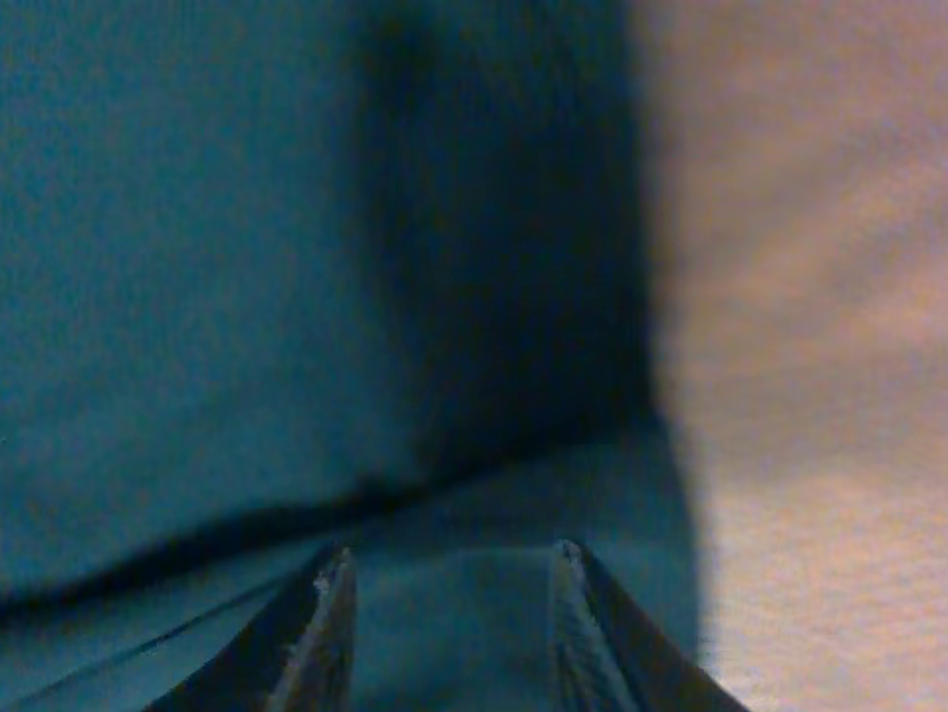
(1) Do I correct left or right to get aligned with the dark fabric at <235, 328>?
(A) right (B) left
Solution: B
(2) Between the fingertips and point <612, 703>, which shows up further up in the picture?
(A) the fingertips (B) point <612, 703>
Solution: A
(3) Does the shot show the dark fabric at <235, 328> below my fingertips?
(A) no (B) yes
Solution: A
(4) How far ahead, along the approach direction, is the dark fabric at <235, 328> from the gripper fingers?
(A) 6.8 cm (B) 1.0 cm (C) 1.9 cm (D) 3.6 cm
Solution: A
